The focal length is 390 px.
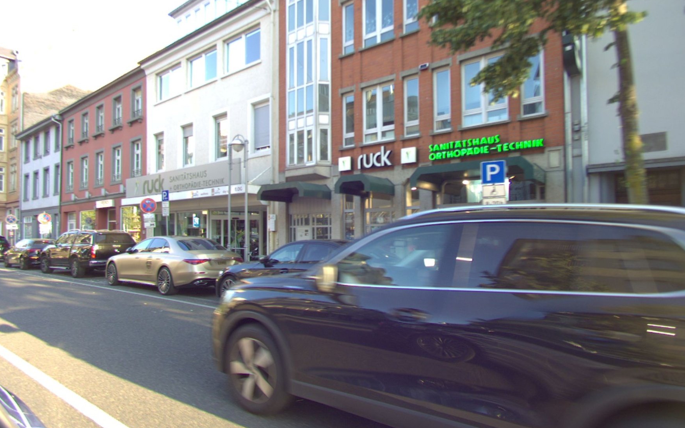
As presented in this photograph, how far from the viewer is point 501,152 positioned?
9391 millimetres

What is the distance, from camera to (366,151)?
456 inches

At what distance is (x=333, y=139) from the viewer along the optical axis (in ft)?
40.3

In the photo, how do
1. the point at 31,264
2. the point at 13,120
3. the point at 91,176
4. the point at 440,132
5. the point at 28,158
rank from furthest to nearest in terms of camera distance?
the point at 13,120, the point at 28,158, the point at 91,176, the point at 31,264, the point at 440,132

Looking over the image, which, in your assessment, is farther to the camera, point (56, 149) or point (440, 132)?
point (56, 149)

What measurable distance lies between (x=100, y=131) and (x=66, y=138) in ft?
16.9

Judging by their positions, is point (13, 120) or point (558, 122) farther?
point (13, 120)

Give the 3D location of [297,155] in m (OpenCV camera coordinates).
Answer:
(-1.48, -1.85, 12.72)

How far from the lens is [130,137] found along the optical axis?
20.6 meters

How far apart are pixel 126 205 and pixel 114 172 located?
17.4ft

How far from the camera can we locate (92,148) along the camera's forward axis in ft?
77.5

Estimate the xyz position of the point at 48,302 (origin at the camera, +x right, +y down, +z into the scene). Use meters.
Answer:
(-6.42, 1.88, 8.26)

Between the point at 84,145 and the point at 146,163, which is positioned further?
the point at 84,145

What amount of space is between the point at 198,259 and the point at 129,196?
10.8 metres

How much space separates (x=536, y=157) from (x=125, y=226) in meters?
20.7

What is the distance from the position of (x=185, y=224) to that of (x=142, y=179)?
2749 mm

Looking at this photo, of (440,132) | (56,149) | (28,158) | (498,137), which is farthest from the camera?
(28,158)

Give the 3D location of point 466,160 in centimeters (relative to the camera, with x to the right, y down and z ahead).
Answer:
(307, -130, 983)

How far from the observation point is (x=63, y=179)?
26449 mm

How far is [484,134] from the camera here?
9.61 meters

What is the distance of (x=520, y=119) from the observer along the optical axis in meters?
9.16

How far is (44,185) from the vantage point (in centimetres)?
2872

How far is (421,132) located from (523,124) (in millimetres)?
2512
